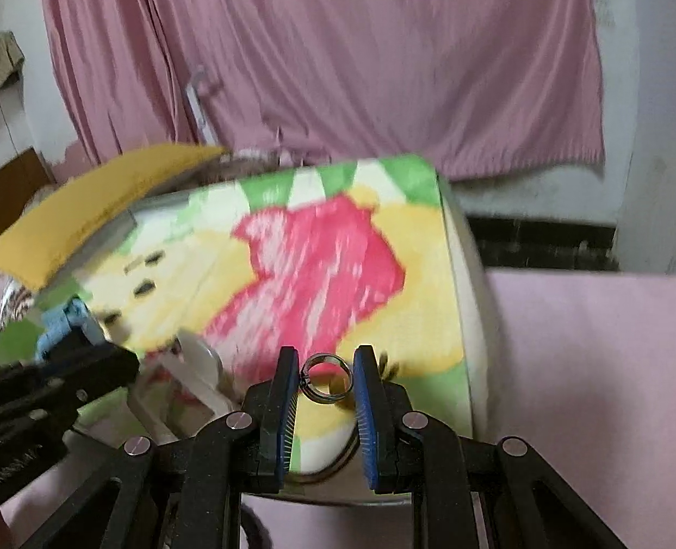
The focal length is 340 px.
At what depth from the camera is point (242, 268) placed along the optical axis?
0.819 ft

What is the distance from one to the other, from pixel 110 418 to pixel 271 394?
5.73 inches

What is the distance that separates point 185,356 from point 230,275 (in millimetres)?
115

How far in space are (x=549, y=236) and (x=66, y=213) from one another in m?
1.618

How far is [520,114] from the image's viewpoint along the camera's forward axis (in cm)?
93.1

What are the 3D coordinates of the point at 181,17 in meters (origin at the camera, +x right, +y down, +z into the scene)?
(-0.619, -1.047, 0.945)

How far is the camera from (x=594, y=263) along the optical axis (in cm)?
117.7

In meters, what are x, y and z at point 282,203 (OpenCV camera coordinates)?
(-0.049, -0.064, 0.293)

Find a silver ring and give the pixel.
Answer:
(326, 379)

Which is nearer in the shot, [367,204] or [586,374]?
[586,374]

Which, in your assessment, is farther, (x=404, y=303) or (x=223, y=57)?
(x=223, y=57)

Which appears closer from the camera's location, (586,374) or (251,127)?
(586,374)

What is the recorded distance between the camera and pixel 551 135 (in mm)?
938

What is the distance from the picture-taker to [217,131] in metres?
1.252

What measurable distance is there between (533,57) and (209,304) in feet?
3.886

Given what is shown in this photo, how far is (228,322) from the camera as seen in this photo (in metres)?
0.205

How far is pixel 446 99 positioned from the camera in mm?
981

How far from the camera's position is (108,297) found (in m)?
0.250
